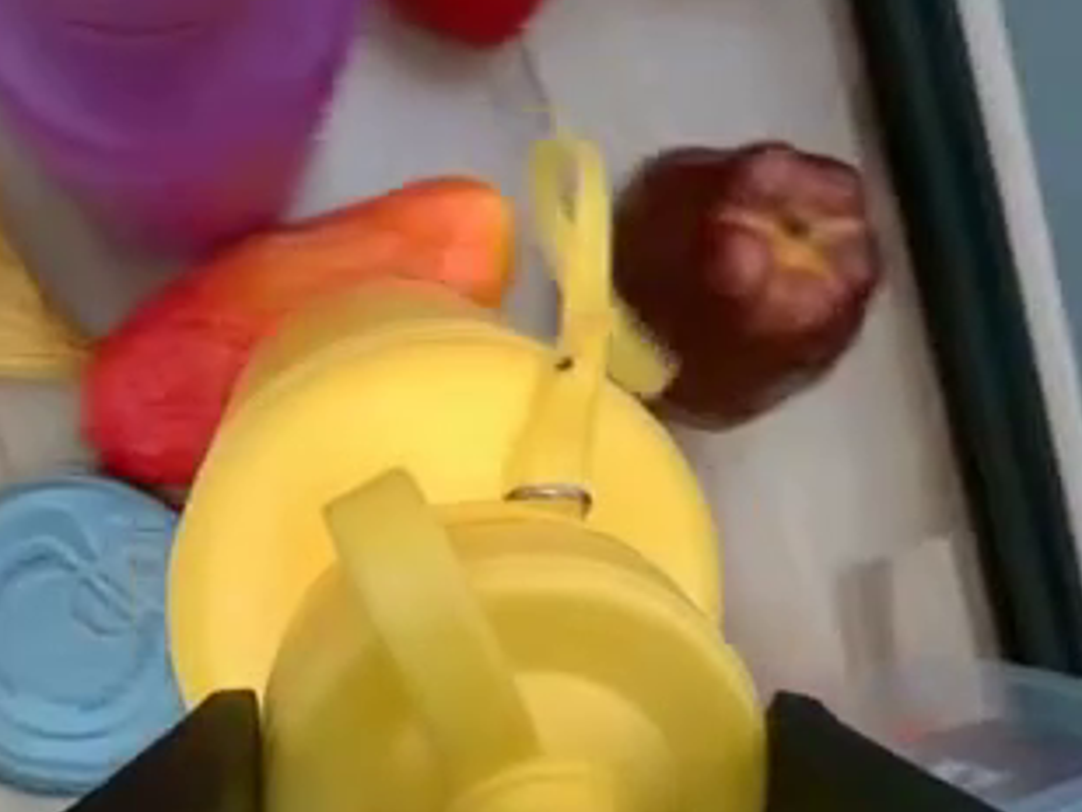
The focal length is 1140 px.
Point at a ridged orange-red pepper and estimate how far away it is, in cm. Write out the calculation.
Pixel: (425, 232)
Opposite edges: (86, 436), (501, 196)
Apparent size = √((501 − 86)² + (436 − 196)²) = 479 px
True size ≈ 11.9 cm
Depth = focal length × true size / apparent size = 1140 × 11.9 / 479 = 28.3 cm
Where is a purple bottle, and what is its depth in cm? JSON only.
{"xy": [152, 33], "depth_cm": 15.7}
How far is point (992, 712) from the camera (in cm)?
30.4
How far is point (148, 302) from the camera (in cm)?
28.3
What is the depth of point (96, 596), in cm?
29.5
